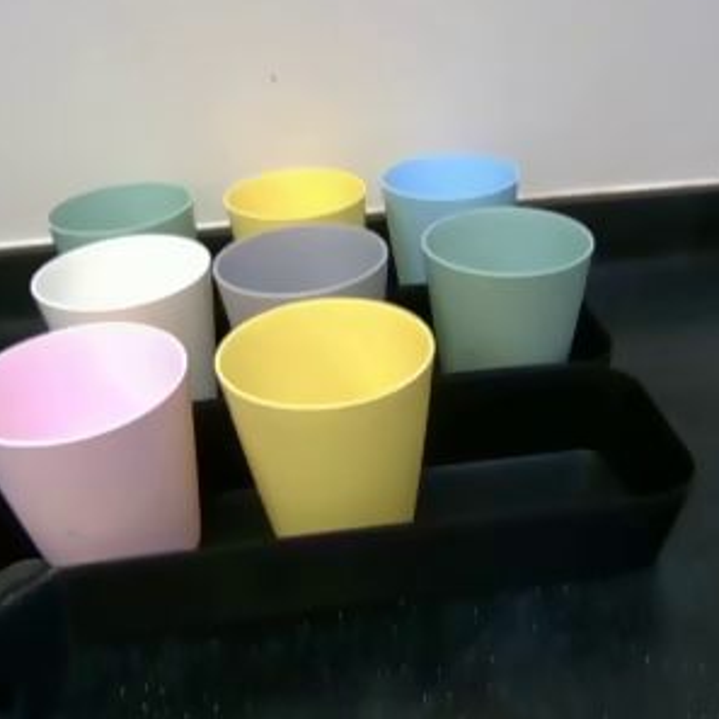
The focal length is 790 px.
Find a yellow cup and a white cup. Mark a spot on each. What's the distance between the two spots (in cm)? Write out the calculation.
Yellow cup: at (328, 359), depth ≈ 30.1 cm
White cup: at (134, 277), depth ≈ 35.2 cm
Gap in the image plane ≈ 10.0 cm
Depth gap = 35.2 − 30.1 = 5.1 cm
Straight-line distance = √(gap in the image plane² + depth gap²) = √(10.0² + 5.1²) = 11.2 cm
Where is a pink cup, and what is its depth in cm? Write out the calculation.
Pixel: (73, 403)
Edges: (64, 329), (94, 560)
Size in the image = √((94 − 64)² + (560 − 329)²) = 233 px
Physical size ≈ 8.6 cm
Distance = focal length × physical size / size in the image = 790 × 8.6 / 233 = 29.2 cm
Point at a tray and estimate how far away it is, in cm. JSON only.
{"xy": [558, 466], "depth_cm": 34.9}
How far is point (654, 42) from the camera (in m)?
0.45
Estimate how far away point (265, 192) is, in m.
0.42
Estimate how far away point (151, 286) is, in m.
0.35
